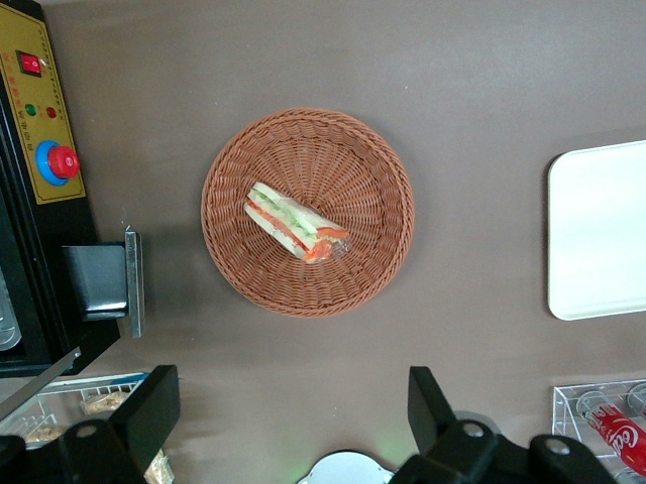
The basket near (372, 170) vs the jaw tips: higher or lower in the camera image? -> higher
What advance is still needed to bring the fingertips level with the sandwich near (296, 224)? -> 13.1 inches
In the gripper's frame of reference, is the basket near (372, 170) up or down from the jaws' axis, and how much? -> 3.7 inches up
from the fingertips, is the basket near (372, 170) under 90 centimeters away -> yes
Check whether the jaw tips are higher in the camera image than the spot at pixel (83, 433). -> yes
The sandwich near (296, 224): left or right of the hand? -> left
